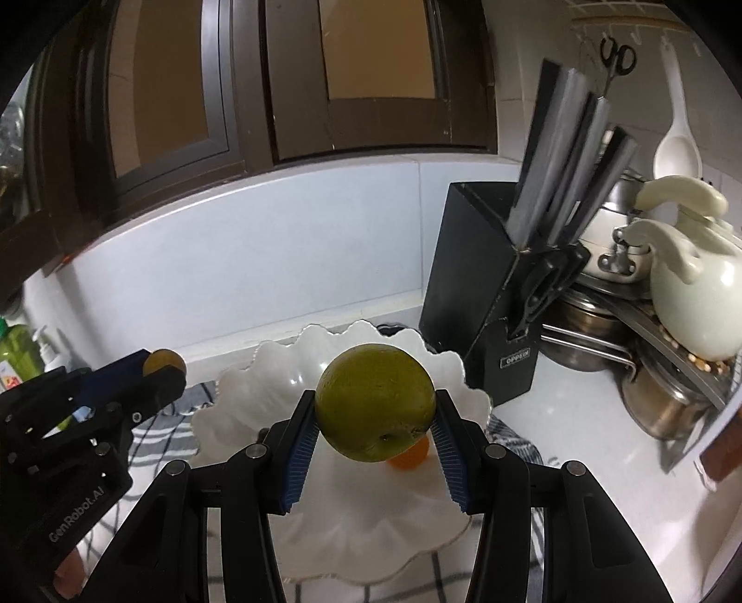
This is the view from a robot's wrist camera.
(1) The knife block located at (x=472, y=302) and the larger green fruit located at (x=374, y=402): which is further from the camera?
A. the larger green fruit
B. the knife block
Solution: B. the knife block
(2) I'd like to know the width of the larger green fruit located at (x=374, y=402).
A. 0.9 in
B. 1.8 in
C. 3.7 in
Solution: B. 1.8 in
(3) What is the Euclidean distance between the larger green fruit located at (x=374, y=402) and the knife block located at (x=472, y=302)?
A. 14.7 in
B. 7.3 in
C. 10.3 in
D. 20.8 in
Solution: B. 7.3 in
